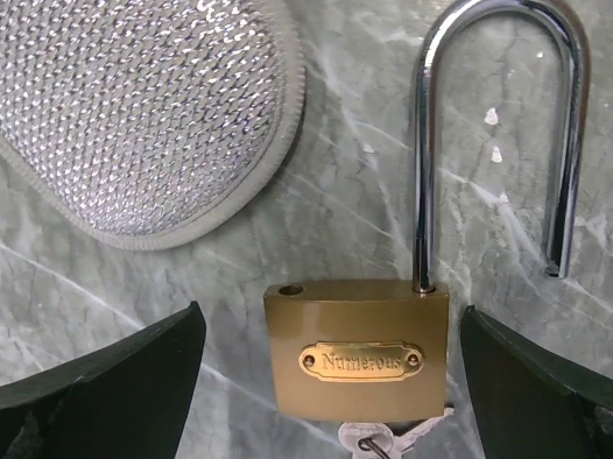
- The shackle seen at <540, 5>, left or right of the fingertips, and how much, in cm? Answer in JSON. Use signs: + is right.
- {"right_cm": 5.5}
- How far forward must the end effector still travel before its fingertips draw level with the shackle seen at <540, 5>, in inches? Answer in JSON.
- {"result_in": 1.8}
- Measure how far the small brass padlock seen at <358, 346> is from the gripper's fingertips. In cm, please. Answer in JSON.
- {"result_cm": 1.5}
